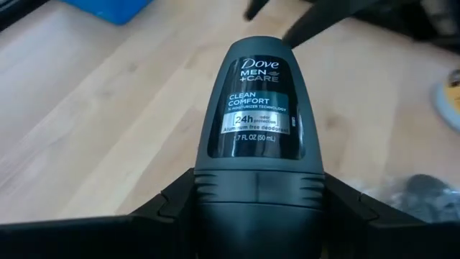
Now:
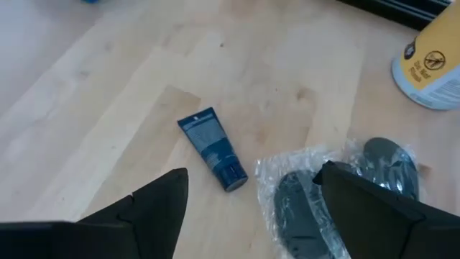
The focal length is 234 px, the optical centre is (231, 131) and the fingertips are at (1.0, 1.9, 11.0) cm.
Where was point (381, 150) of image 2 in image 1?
[426, 189]
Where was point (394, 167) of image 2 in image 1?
[446, 209]
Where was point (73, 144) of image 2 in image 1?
[91, 165]
